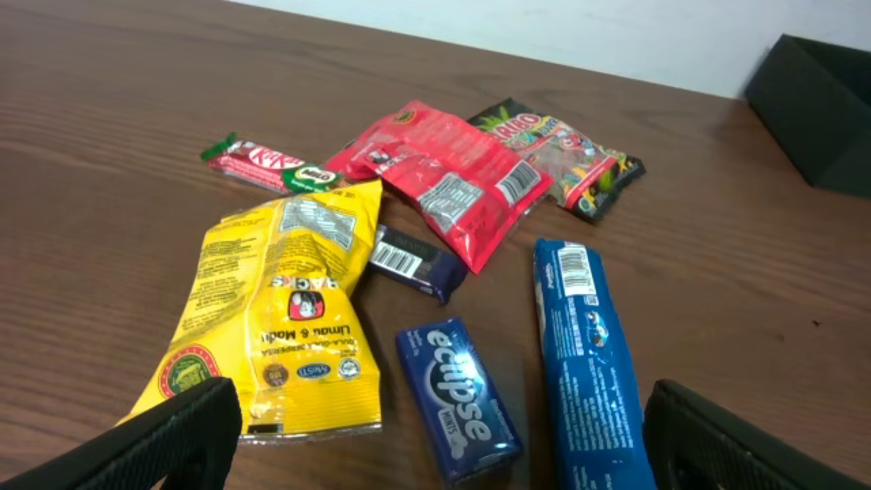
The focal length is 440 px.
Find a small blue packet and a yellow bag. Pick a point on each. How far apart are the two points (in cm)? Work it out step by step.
Small blue packet: at (594, 402), depth ≈ 20.7 cm
Yellow bag: at (267, 332), depth ≈ 20.3 cm
Offset in the image plane ≈ 15.5 cm
Depth offset = 20.7 - 20.3 = 0.4 cm
Straight-line distance = √(offset in the image plane² + depth offset²) = √(15.5² + 0.4²) = 15.5 cm
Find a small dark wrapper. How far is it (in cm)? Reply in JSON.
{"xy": [406, 259], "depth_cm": 28.0}
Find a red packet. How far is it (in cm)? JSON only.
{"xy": [472, 185], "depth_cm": 31.2}
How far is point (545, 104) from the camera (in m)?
0.49
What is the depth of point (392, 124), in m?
0.36
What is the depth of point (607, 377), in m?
0.21
